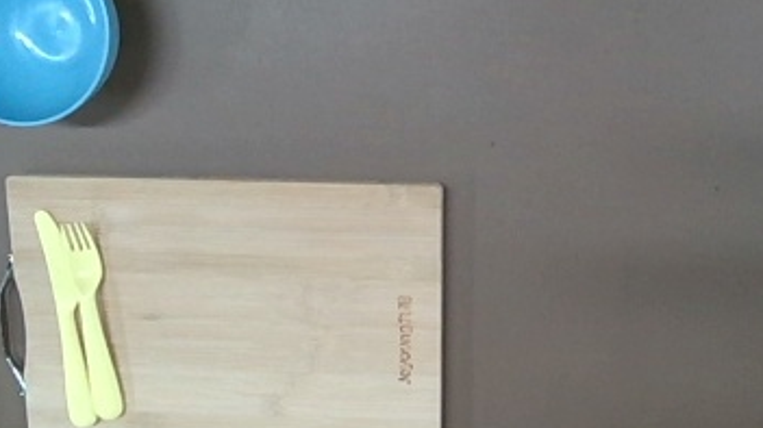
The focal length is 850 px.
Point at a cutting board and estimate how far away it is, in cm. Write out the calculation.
Location: (272, 305)
Edges: (26, 326), (441, 335)
Size in pixels = sqrt((441 - 26)**2 + (335 - 326)**2) = 415 px
Real size ~ 32.5 cm
Depth = focal length * real size / size in pixels = 850 * 32.5 / 415 = 66.6 cm
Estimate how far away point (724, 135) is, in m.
0.612
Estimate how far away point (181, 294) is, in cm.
64.1
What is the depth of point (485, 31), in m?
0.606
